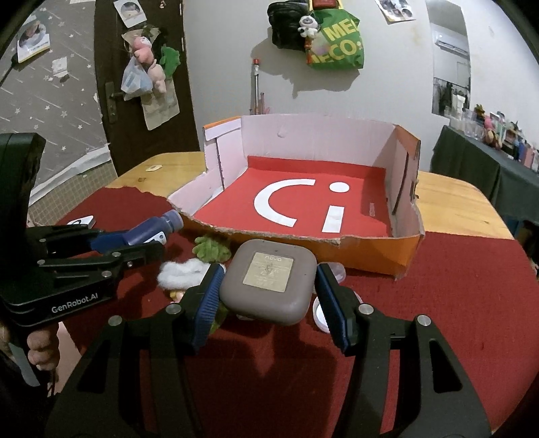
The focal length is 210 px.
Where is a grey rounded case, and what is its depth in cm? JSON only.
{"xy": [270, 281], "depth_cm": 10.1}
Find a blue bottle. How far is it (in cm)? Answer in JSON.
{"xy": [152, 227], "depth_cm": 15.8}
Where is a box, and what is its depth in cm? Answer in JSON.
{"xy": [371, 253], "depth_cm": 15.3}
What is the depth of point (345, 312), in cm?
7.3
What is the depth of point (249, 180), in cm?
36.0
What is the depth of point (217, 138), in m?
0.30
